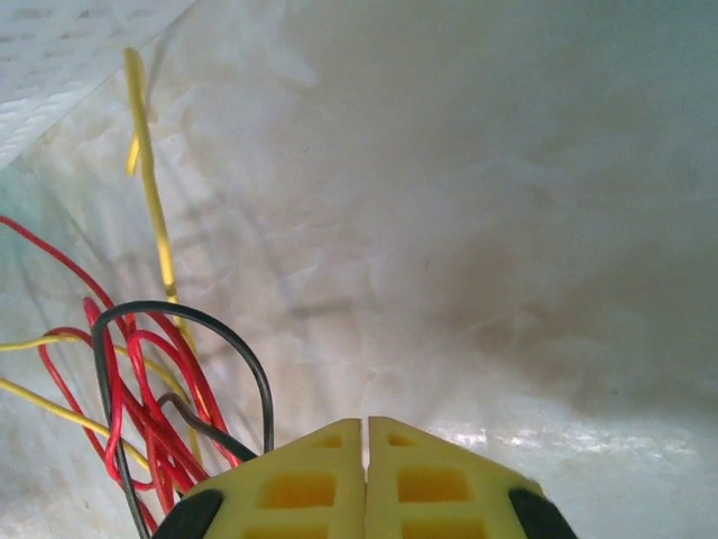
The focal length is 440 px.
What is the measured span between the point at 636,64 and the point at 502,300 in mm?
52

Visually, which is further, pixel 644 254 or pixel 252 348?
pixel 252 348

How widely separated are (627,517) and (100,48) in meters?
0.181

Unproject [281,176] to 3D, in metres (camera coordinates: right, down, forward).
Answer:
(-0.023, -0.028, 0.128)

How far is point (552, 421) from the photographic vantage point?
101 millimetres

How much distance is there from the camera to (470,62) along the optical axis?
0.093 metres

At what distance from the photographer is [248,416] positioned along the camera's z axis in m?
0.163

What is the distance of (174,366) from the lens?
0.181m

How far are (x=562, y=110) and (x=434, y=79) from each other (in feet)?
0.093

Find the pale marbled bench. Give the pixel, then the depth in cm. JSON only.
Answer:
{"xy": [505, 225], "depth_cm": 9.7}

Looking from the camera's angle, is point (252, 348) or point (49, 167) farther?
point (49, 167)

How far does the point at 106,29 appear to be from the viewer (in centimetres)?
11.5

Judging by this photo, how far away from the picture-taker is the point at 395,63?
0.101 m

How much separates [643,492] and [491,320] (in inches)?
1.88

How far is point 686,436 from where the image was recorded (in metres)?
0.087

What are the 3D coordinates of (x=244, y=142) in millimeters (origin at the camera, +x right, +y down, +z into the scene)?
(-35, -40, 132)

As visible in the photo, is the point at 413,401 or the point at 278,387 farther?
the point at 278,387

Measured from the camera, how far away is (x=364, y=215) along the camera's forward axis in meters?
0.116

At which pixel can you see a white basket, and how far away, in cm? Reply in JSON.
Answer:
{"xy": [56, 62], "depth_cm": 12.0}
